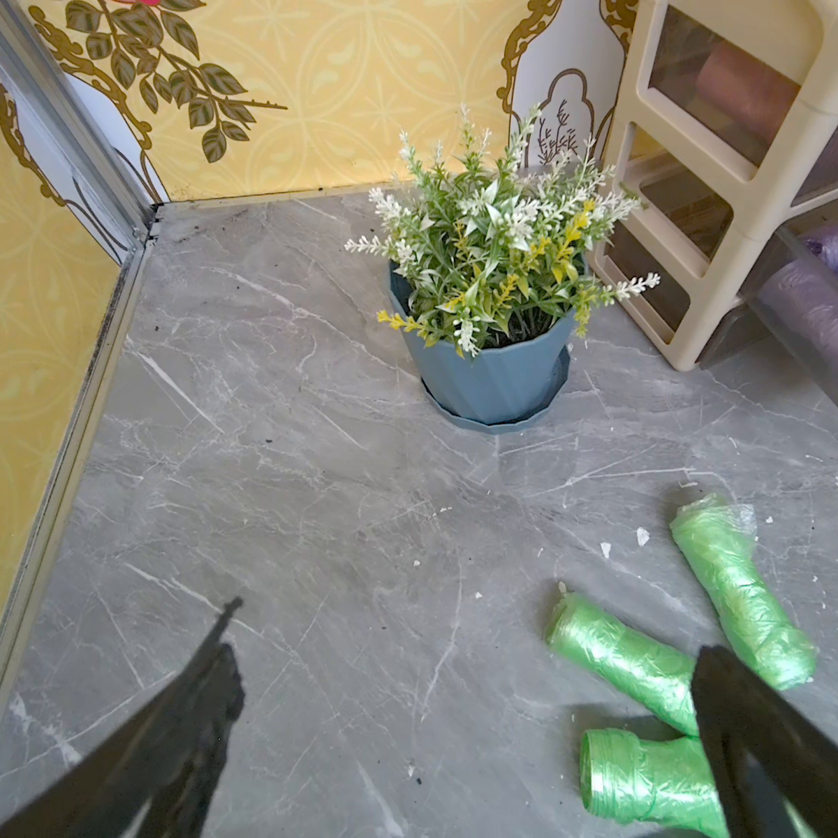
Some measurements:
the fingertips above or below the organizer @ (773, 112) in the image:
below
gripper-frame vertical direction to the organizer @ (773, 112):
up
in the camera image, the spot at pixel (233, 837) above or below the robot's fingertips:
below
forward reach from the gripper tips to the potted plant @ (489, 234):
20.1 cm
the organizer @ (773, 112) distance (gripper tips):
32.2 cm
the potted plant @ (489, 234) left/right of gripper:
right
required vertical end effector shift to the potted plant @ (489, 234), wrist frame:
5.1 cm up
